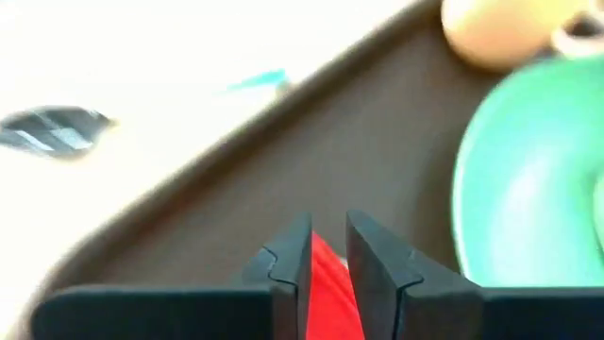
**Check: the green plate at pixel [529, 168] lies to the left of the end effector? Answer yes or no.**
no

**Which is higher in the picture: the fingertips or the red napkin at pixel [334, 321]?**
In the picture, the fingertips appear higher than the red napkin at pixel [334, 321].

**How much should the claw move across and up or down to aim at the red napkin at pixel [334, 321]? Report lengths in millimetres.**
Needs 8 mm right and 89 mm down to point at the red napkin at pixel [334, 321].

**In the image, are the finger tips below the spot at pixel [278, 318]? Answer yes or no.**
No.

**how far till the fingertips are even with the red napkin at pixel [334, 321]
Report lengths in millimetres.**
About 43 mm, forward only.

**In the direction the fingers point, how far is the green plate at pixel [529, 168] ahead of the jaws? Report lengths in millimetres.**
110 mm forward.

